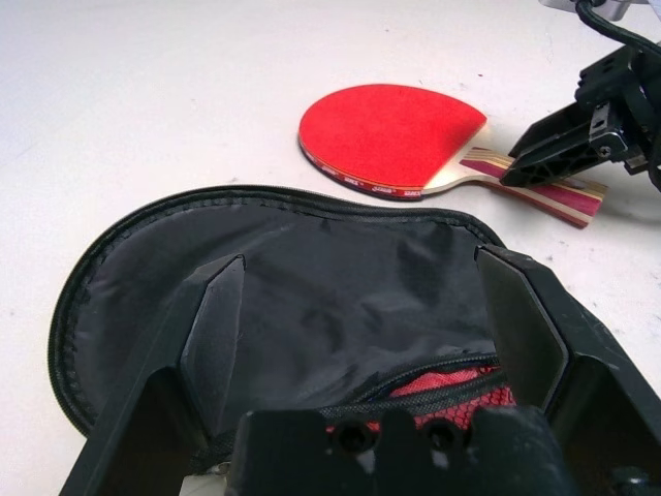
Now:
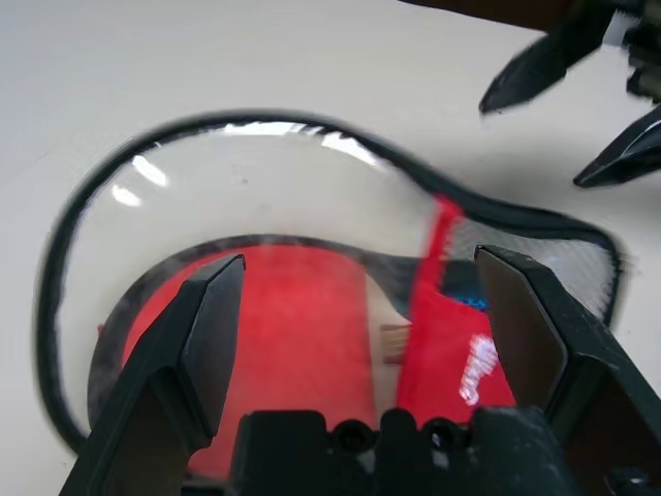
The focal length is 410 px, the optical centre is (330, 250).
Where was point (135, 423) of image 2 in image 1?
on the gripper
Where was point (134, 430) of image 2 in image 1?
on the gripper
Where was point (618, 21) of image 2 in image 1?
out of view
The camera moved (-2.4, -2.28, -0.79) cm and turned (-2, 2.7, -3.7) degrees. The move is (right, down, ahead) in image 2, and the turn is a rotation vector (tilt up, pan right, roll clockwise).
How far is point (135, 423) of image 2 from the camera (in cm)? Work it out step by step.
In image 1: it moves with the camera, so can't triangulate
Depth by eye ~ 6.8 cm
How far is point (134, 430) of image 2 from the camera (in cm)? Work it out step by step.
In image 1: it moves with the camera, so can't triangulate
Depth by eye ~ 6.8 cm
